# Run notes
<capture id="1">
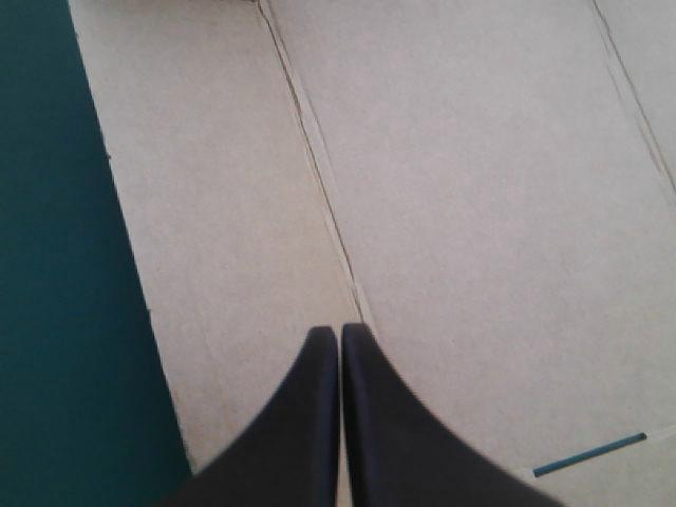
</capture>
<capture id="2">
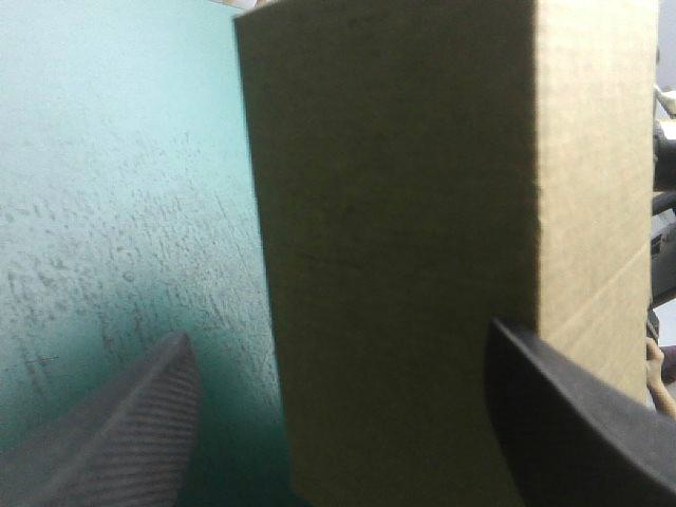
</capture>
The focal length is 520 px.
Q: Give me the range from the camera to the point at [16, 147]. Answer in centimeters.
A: 39.2
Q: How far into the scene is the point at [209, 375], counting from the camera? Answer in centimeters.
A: 40.3
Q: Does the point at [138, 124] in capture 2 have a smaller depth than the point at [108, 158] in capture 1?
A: no
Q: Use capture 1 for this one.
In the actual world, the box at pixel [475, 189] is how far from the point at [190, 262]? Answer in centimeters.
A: 15.6
